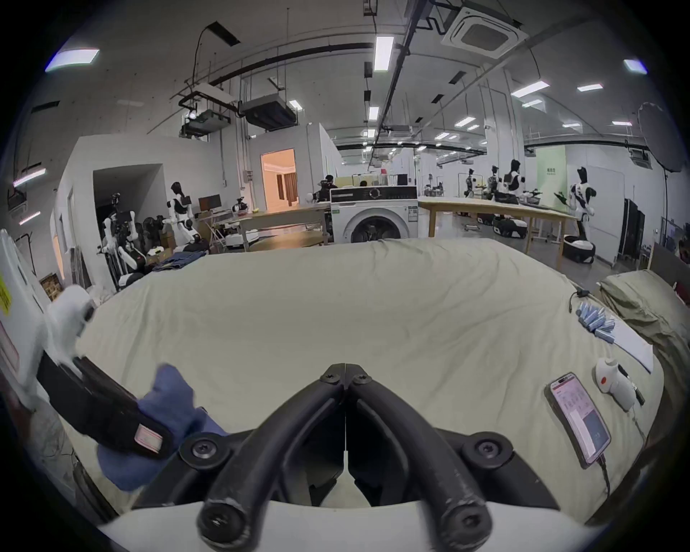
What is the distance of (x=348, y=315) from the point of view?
16.64 inches

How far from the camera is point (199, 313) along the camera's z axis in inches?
17.96

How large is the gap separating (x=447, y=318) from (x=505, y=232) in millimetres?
4015

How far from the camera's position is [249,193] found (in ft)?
18.463

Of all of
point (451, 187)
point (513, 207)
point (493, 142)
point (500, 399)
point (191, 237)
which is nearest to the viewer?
point (500, 399)

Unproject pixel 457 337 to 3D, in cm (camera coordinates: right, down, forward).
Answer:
(20.0, 10.9, 31.9)

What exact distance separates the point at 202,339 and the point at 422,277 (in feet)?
1.894

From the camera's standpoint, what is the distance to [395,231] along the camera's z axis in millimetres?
1371

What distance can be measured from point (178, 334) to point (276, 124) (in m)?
6.472

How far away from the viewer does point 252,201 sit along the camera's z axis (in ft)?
19.149

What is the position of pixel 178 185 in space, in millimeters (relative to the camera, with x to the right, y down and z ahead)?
(-3031, -1650, 2651)

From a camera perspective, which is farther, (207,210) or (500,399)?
(207,210)

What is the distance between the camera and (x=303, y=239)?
184.2cm

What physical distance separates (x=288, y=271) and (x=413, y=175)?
7689 millimetres

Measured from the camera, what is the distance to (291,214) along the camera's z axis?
146.1cm

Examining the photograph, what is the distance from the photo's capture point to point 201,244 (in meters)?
3.150

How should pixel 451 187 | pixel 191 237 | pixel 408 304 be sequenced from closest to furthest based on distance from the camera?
pixel 408 304 < pixel 191 237 < pixel 451 187

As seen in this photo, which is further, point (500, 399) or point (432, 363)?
point (432, 363)

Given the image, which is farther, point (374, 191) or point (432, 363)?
point (374, 191)

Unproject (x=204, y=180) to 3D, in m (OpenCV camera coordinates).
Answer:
(-3.953, -2.675, 4.455)

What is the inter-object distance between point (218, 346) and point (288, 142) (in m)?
6.682

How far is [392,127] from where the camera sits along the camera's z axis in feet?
21.923

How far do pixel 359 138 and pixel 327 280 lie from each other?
8617 mm
